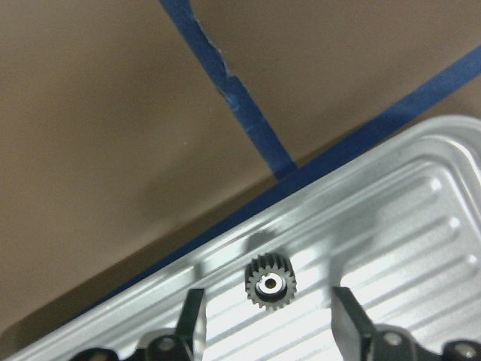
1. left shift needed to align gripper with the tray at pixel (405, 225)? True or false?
False
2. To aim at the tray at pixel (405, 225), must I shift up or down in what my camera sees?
Up
